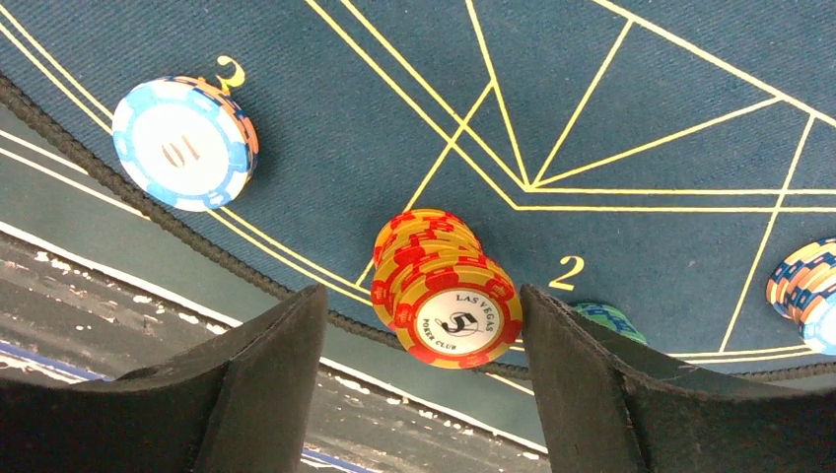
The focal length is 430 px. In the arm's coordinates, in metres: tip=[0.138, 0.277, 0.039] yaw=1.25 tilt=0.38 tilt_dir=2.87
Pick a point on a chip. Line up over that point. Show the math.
Chip: pixel (183, 132)
Going straight down, the gripper lands at: (420, 318)
Error right in the picture ≈ -0.070 m
Error up in the picture ≈ 0.062 m
Picture right, in the arm's axes = (cos(yaw), sin(yaw)) = (cos(1.25), sin(1.25)) = (0.315, 0.949)
Picture up, in the arm's axes = (-sin(yaw), cos(yaw)) = (-0.949, 0.315)
Move = error right × picture right + error up × picture up = -0.070 × (0.315, 0.949) + 0.062 × (-0.949, 0.315) = (-0.081, -0.047) m
New position = tip + move = (0.138, 0.277) + (-0.081, -0.047) = (0.057, 0.230) m
Length of the move = √((-0.081)² + (-0.047)²) = 0.094 m
Lined up before moving (within 0.02 m)? 0.094 ≥ 0.02, so no
